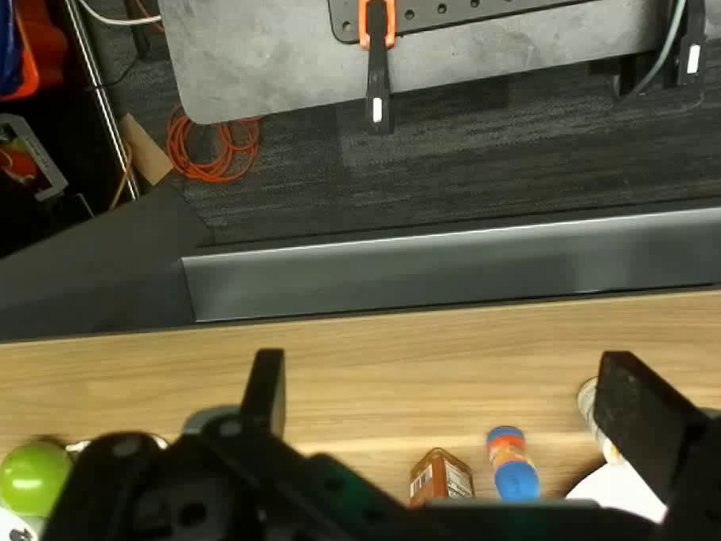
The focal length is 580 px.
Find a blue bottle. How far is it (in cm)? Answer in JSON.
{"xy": [512, 462], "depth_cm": 46.0}
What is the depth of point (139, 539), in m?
0.10
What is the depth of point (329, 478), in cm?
9.3
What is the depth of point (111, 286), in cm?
105.9
